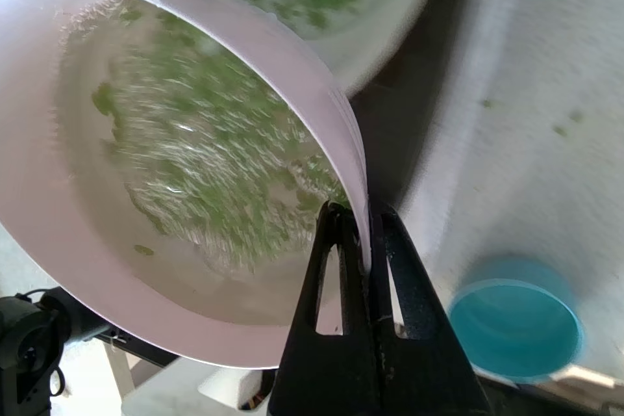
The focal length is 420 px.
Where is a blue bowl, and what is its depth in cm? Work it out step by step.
Position in the image: (515, 322)
Opposite edges: (487, 260), (546, 378)
Apparent size = √((546 − 487)² + (378 − 260)²) = 132 px
True size ≈ 11.6 cm
Depth = focal length × true size / apparent size = 420 × 11.6 / 132 = 36.9 cm
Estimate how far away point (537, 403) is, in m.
0.427
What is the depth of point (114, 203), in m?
0.159
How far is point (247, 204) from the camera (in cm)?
15.4
